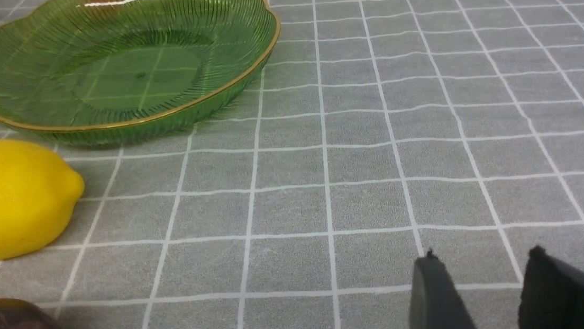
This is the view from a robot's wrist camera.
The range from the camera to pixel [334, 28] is 0.457 m.
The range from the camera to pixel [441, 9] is 0.473 m.
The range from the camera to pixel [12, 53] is 0.403 m.
